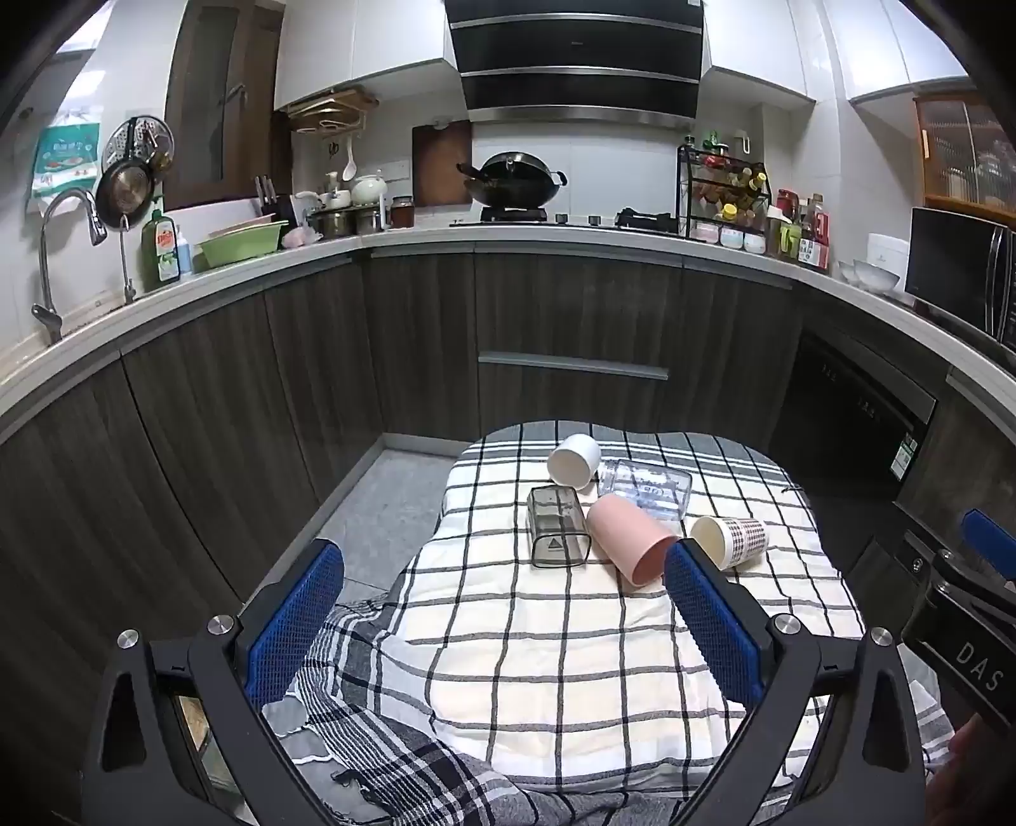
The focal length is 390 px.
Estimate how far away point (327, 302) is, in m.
1.00
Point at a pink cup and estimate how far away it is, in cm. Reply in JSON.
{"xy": [636, 543], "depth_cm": 39.1}
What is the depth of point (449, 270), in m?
1.09
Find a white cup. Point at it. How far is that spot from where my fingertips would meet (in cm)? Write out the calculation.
Where the fingertips would meet: pixel (502, 533), depth ≈ 13.1 cm
White cup: pixel (573, 462), depth ≈ 54.7 cm
Ahead = object depth − fingertip depth = 54.7 − 13.1 = 41.6 cm
Right of the fingertips ≈ 9.9 cm
Down from the fingertips ≈ 1.0 cm
Distance = √(ahead² + right² + down²) = √(41.6² + 9.9² + 1.0²) = 42.8 cm
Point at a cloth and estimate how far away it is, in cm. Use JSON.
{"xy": [502, 689], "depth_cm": 30.7}
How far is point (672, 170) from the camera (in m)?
1.22
